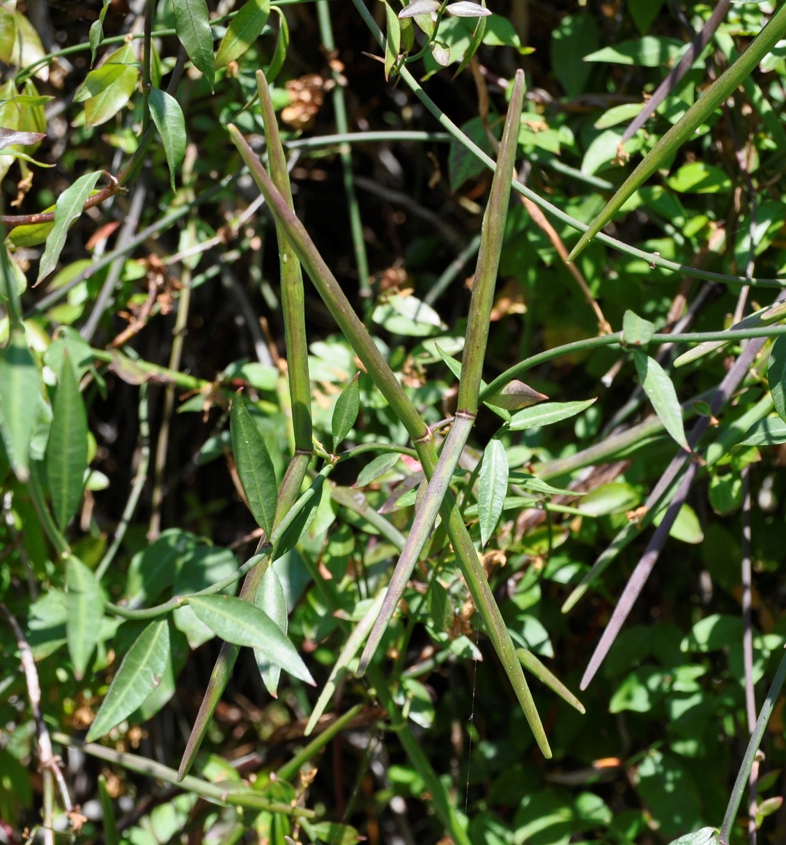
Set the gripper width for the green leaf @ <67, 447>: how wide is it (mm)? My estimate is 12 millimeters.
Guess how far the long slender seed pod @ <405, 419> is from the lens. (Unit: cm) About 45.8 centimeters.
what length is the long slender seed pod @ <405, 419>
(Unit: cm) 24.2 centimeters end to end.
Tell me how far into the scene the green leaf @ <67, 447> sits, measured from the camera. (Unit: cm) Looks like 40.9 centimeters.
